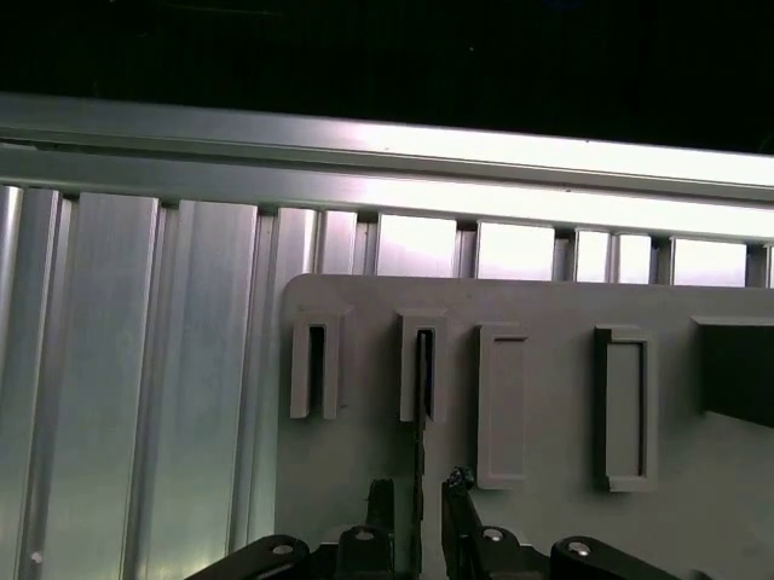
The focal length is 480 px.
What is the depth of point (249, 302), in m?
0.186
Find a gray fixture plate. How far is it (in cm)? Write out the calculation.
Pixel: (705, 512)
Edges: (525, 536), (532, 283)
Size in pixels = √((532 - 525)² + (536 - 283)²) = 253 px
Physical size ≈ 9.5 cm
Distance from the camera = focal length · physical size / size in pixels = 480 · 9.5 / 253 = 18.0 cm
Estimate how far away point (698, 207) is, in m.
0.193
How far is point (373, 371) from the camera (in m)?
0.181
